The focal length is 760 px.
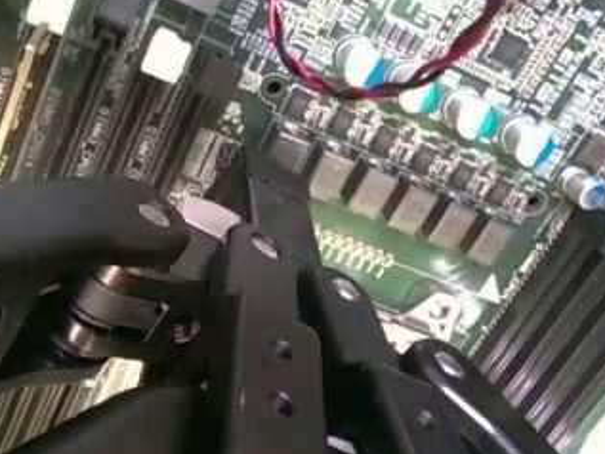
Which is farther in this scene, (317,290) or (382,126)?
(382,126)

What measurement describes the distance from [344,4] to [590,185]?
0.218 feet

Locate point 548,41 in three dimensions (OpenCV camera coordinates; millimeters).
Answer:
(50, -38, 158)

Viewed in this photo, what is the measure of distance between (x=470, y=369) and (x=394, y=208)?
5.0 centimetres

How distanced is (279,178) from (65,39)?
48mm

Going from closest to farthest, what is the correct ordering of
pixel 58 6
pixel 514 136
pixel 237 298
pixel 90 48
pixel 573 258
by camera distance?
pixel 237 298, pixel 58 6, pixel 90 48, pixel 514 136, pixel 573 258

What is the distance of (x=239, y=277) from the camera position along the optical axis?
106mm

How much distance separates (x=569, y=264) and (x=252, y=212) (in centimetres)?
8.7

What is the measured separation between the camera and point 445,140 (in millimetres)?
164

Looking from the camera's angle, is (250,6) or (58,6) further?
(250,6)

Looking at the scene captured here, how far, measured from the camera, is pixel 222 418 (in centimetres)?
7.6

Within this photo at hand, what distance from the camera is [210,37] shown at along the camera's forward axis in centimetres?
14.5

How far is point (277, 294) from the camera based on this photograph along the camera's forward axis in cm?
10.8

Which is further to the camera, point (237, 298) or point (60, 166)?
point (60, 166)

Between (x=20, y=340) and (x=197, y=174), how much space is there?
0.066 meters

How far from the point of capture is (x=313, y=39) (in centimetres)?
14.9

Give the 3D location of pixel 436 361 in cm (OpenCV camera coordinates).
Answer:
(2.0, 2.0, 11.7)

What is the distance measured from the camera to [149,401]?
0.081m

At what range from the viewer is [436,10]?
0.495 feet

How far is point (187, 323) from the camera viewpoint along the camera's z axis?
4.39 inches

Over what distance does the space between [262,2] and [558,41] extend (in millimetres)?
61

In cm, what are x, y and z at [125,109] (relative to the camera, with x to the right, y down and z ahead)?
(-3.5, -2.3, 14.7)

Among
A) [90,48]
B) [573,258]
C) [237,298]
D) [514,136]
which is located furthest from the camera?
[573,258]
